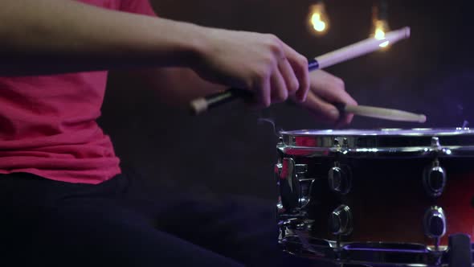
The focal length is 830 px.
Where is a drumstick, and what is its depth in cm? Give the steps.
Pixel: (312, 67)
Endpoints: (191, 108), (408, 31)
Size in pixels = √((408 - 191)² + (108 - 31)²) = 230 px
Actual size ≈ 40.1 cm
Depth = focal length · actual size / size in pixels = 830 · 40.1 / 230 = 144.7 cm
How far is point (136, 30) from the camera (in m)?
1.21
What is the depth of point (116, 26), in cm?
119.6
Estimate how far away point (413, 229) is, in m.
1.36
